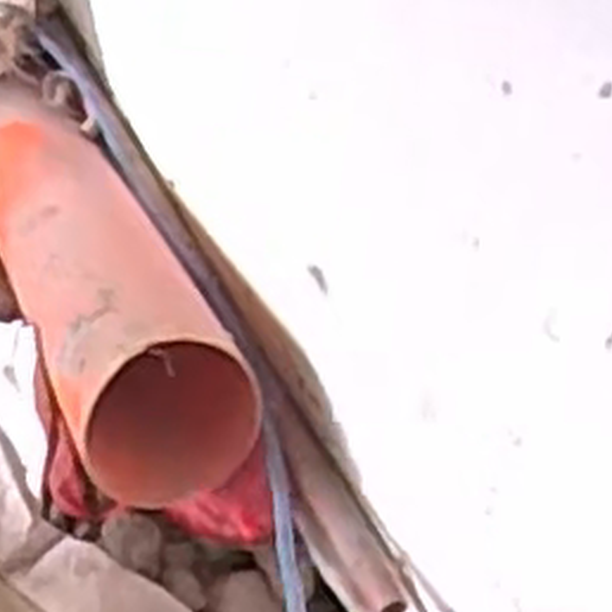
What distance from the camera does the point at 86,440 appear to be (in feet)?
2.52

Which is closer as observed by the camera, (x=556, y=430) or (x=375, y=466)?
(x=556, y=430)

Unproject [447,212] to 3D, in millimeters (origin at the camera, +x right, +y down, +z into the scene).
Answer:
(50, -33, 486)

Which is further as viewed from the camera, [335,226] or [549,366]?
[335,226]

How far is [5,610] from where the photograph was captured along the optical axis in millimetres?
823

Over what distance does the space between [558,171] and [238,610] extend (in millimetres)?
496

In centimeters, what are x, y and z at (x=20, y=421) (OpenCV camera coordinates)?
(-17.9, 7.2, 85.0)

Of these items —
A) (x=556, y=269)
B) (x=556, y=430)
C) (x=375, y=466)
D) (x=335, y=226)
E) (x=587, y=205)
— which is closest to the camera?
(x=587, y=205)

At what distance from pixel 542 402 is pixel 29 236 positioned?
0.52 metres

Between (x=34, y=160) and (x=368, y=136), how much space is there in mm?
532

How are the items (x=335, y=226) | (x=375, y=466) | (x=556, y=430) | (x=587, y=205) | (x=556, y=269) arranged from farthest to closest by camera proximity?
(x=375, y=466), (x=335, y=226), (x=556, y=430), (x=556, y=269), (x=587, y=205)

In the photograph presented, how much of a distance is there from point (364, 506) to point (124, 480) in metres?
0.14

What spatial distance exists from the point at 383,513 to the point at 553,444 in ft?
0.89

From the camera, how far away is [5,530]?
847 millimetres

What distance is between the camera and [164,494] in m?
0.78

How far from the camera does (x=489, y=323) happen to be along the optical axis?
1.601 ft

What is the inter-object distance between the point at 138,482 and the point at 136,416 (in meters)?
0.04

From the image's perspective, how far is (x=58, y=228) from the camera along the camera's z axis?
0.90 metres

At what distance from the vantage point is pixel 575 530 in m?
0.49

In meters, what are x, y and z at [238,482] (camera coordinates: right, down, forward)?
(-0.040, 0.104, 0.808)

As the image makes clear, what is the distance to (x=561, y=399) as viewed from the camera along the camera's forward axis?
45.5cm

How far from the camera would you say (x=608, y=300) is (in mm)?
389

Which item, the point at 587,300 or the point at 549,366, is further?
the point at 549,366
